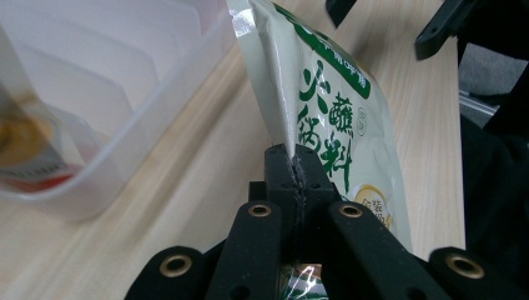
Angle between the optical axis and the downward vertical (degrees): 33
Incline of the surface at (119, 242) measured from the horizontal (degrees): 0
